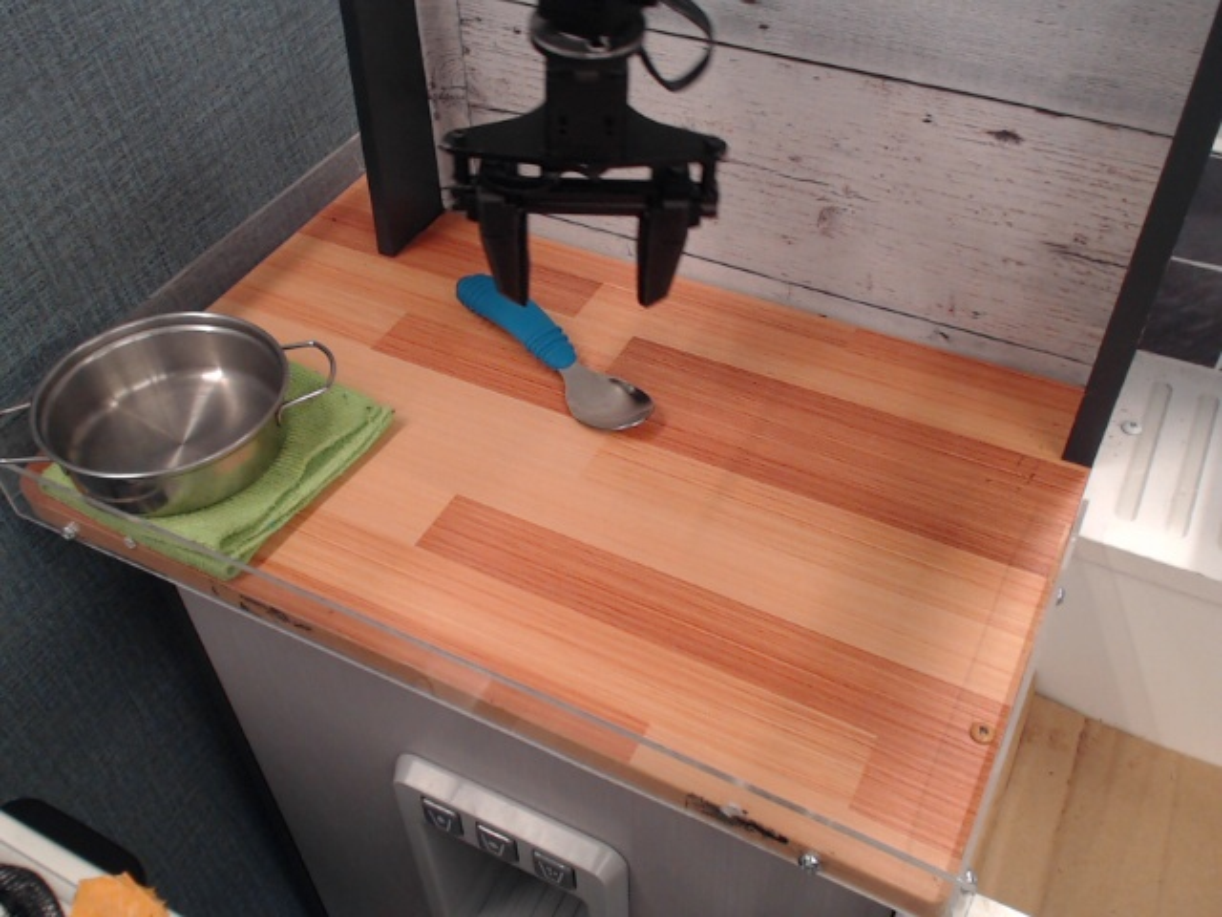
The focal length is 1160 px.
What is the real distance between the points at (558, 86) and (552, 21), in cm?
2.1
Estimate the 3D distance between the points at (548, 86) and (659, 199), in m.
0.06
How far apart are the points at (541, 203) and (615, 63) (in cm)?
7.0
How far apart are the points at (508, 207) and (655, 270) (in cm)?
6.2
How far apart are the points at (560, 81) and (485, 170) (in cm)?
5.0
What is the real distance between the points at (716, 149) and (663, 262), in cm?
4.8
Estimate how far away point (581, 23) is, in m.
0.38
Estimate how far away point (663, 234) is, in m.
0.43
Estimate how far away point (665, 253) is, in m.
0.44
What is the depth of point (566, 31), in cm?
38.1
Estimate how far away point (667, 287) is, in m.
0.46
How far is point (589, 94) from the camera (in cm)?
39.6
